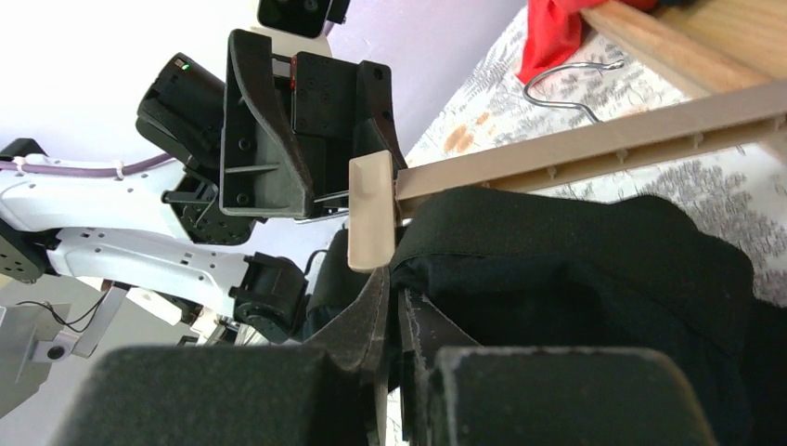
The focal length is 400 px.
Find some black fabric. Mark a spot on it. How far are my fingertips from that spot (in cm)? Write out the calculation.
Where the fingertips would meet: pixel (394, 274), depth ≈ 14.9 cm
Black fabric: pixel (548, 271), depth ≈ 11.8 cm
Forward = object depth − fingertip depth = 11.8 − 14.9 = -3.1 cm
Right of the fingertips ≈ 4.5 cm
Down from the fingertips ≈ -0.4 cm
Total distance = √(forward² + right² + down²) = √((-3.1)² + 4.5² + (-0.4)²) = 5.5 cm
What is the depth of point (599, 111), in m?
0.343
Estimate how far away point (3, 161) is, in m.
0.379
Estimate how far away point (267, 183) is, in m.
0.202
